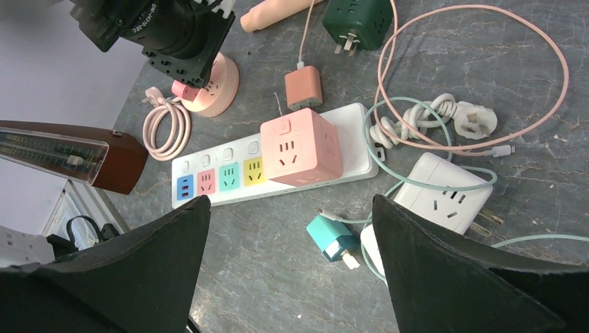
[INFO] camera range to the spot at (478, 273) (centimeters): 6.4
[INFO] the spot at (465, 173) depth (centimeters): 23.2
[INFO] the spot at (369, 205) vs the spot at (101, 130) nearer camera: spot at (369, 205)
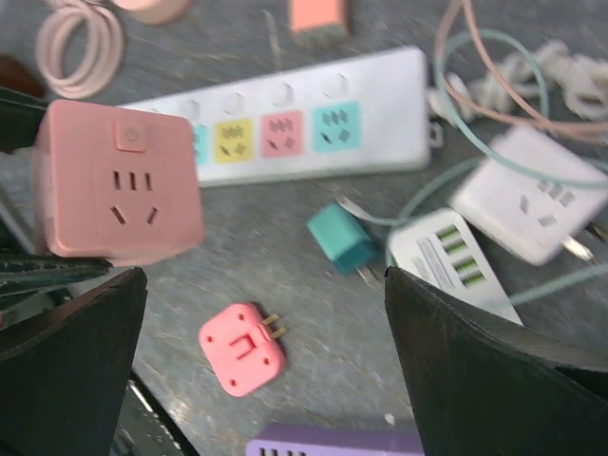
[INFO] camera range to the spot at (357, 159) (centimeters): 29.0
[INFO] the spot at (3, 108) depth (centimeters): 15.3
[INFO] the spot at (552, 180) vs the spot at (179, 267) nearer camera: spot at (552, 180)
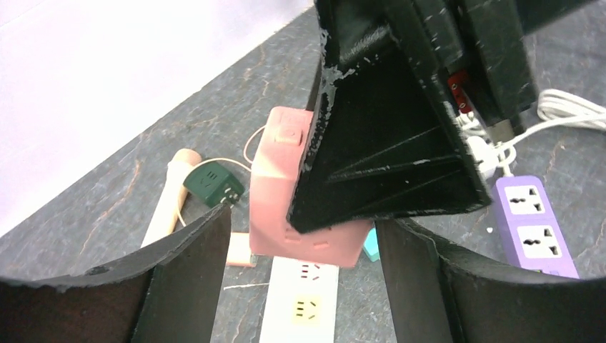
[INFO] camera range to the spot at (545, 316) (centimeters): 4.8
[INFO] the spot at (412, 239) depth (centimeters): 9.8
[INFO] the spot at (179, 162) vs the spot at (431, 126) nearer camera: spot at (431, 126)
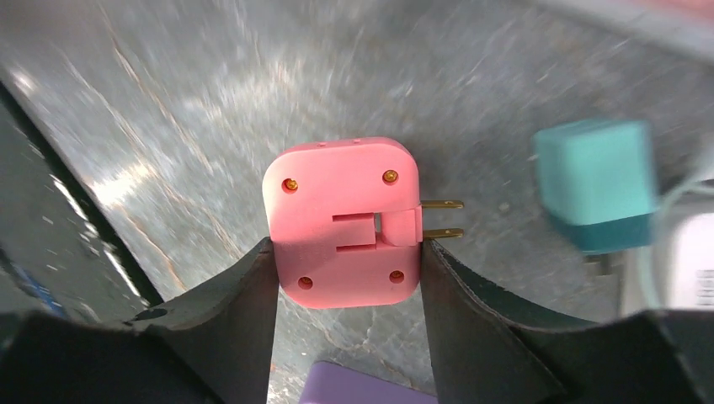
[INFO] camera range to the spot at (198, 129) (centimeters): 18.5
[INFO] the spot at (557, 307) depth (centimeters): 18.1
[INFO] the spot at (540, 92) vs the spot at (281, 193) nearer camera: spot at (281, 193)
